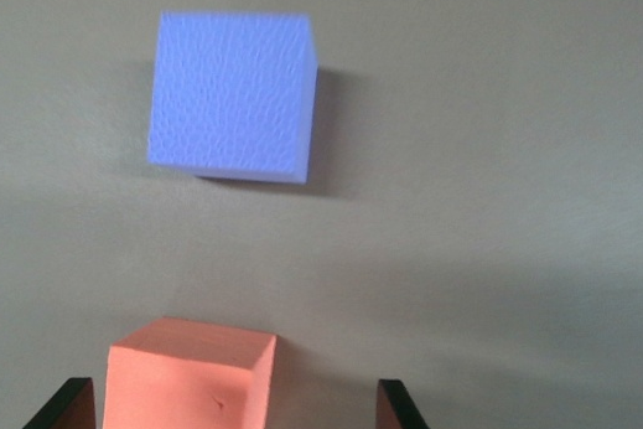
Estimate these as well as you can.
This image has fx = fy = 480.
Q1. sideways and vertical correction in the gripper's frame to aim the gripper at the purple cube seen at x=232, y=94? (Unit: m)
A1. Left by 0.003 metres, then up by 0.111 metres

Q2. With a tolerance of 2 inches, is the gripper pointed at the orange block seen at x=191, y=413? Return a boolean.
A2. True

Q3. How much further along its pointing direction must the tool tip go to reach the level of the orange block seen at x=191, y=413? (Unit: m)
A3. Approximately 0.024 metres

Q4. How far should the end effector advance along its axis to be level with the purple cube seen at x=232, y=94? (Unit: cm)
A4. Approximately 3.4 centimetres

